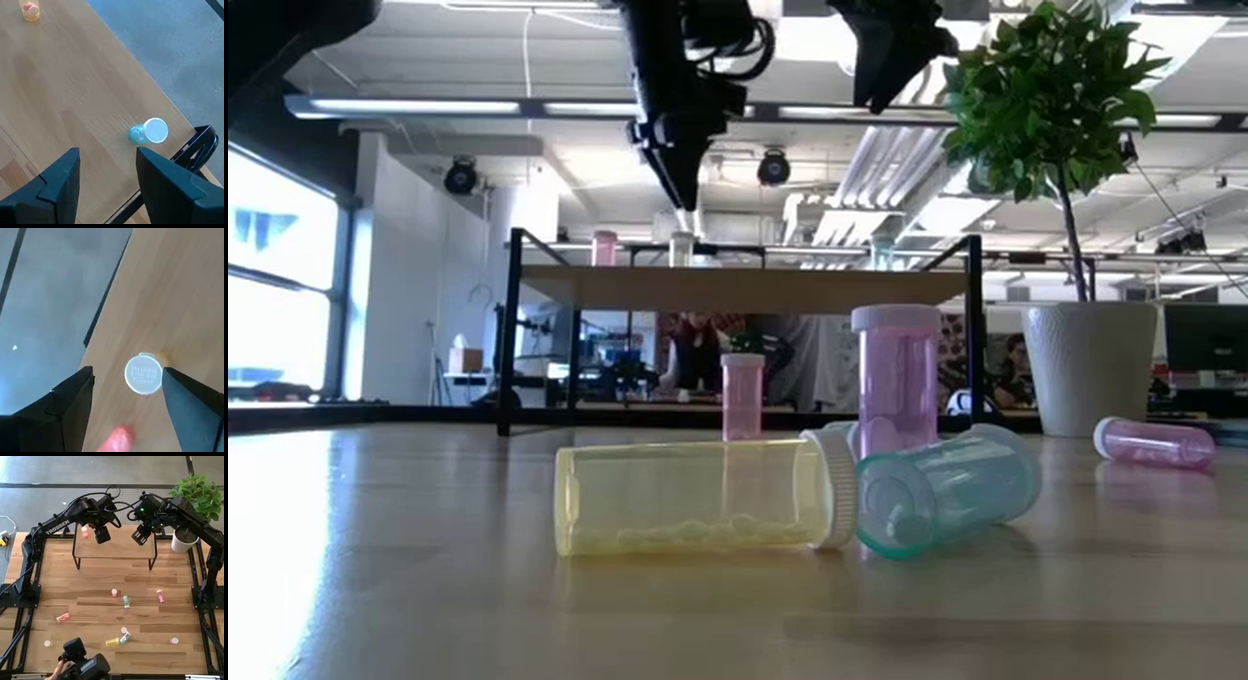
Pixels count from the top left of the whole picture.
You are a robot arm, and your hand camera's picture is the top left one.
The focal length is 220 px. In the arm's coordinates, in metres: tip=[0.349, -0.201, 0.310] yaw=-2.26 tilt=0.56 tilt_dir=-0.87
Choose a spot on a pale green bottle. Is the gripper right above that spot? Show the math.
Pale green bottle: pixel (148, 131)
Spot straight below the gripper: (84, 159)
Error right in the picture ≈ 0.062 m
Error up in the picture ≈ 0.027 m
Picture right, in the arm's axes = (cos(yaw), sin(yaw)) = (cos(-2.26), sin(-2.26)) = (-0.636, -0.772)
Picture up, in the arm's axes = (-sin(yaw), cos(yaw)) = (0.772, -0.636)
Move = error right × picture right + error up × picture up = 0.062 × (-0.636, -0.772) + 0.027 × (0.772, -0.636) = (-0.019, -0.065) m
Target = tip + move = (0.349, -0.201) + (-0.019, -0.065) = (0.330, -0.266) m
Length of the move = √((-0.019)² + (-0.065)²) = 0.068 m
Lined up (within 0.02 m)? 0.068 ≥ 0.02, so no
